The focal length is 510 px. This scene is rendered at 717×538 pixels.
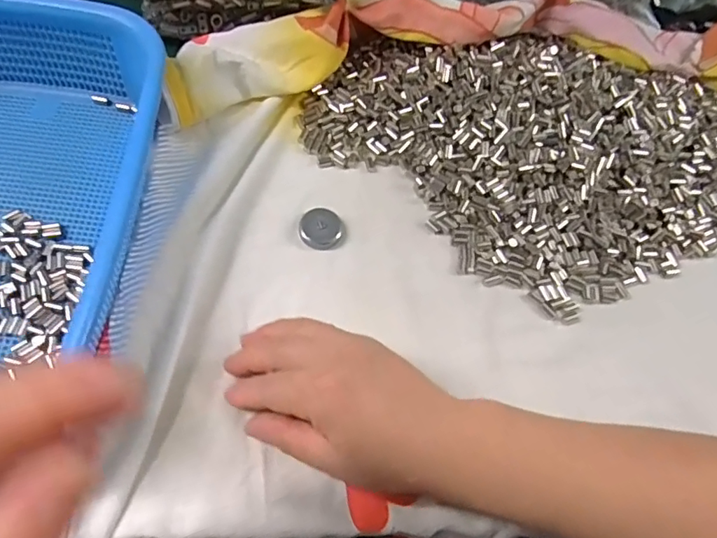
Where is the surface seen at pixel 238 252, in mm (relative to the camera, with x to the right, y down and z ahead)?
(-82, -11, 345)

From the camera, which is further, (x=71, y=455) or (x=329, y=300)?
(x=329, y=300)

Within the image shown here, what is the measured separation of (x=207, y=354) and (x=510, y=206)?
0.234 meters

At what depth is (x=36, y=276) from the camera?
30.9cm

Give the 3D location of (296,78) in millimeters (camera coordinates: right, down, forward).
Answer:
(-48, -145, 389)

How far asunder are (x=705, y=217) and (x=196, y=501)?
0.399 metres

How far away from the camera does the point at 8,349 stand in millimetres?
289

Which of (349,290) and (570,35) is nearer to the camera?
(349,290)

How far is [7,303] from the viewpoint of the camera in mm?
297

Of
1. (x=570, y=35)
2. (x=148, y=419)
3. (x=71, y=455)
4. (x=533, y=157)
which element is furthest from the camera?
(x=570, y=35)

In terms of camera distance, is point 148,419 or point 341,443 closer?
point 341,443

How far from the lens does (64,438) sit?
0.123 meters

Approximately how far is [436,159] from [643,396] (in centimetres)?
20.6

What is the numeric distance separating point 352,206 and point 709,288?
0.258 m

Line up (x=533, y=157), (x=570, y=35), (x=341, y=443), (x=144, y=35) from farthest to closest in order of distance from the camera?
1. (x=570, y=35)
2. (x=533, y=157)
3. (x=144, y=35)
4. (x=341, y=443)

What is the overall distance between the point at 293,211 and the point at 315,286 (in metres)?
0.060

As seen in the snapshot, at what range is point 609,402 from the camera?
32.8 centimetres

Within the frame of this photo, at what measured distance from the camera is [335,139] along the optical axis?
394mm

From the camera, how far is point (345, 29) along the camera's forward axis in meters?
0.402

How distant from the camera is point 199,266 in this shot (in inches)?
12.79

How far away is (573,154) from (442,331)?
0.172 metres

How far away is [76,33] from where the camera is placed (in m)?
0.341

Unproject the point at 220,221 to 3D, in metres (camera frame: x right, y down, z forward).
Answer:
(-0.095, -0.032, 0.345)
